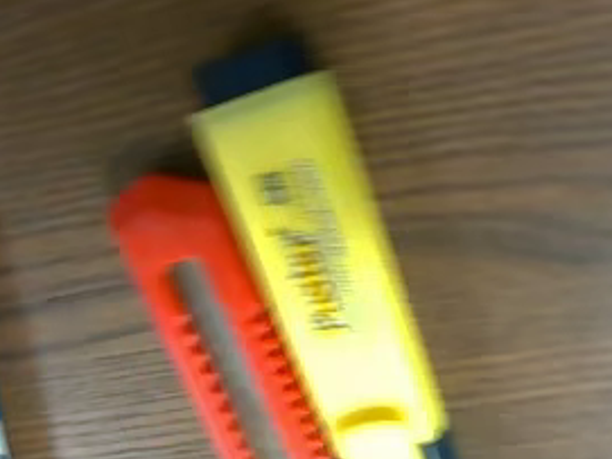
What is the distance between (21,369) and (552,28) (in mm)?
141

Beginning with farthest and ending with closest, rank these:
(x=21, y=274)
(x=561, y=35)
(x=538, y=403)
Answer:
(x=21, y=274) > (x=538, y=403) > (x=561, y=35)

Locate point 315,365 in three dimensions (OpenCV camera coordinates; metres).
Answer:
(0.002, 0.027, 0.145)

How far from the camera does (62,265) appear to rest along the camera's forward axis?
0.557ft

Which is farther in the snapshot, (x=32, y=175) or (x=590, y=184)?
(x=32, y=175)

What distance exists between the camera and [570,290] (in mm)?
141

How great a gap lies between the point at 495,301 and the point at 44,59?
0.103 m

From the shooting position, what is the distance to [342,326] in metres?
0.140

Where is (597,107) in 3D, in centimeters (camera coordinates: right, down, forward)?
(5.4, -2.2, 13.0)

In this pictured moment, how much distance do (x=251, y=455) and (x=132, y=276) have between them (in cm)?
4.9

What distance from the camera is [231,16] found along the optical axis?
144mm

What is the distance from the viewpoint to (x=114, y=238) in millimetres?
165

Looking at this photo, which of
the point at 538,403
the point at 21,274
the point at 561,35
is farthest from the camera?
the point at 21,274

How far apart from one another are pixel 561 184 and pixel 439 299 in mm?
34

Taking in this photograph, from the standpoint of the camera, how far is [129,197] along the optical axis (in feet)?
0.499

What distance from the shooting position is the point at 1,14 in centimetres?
15.7

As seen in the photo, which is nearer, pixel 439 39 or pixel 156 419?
pixel 439 39

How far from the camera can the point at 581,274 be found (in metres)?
0.139

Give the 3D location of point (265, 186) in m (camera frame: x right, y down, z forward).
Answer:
(-0.007, -0.008, 0.136)

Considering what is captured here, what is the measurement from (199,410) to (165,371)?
0.039 feet

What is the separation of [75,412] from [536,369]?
0.109m

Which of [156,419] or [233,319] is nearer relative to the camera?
[233,319]

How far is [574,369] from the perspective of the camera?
14.5 centimetres
